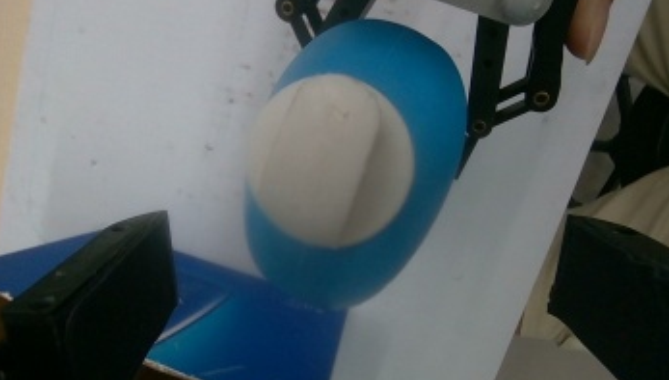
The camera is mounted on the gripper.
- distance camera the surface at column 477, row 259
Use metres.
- 0.357 m.
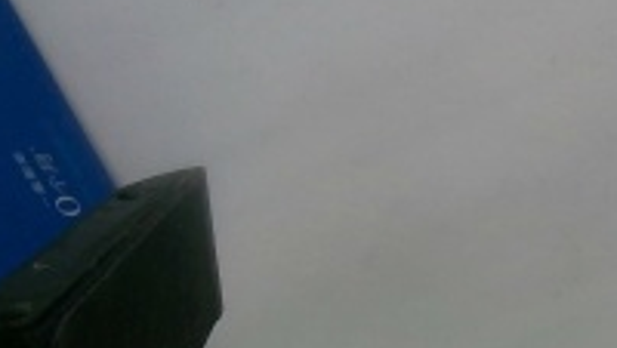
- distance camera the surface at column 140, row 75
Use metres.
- 0.237 m.
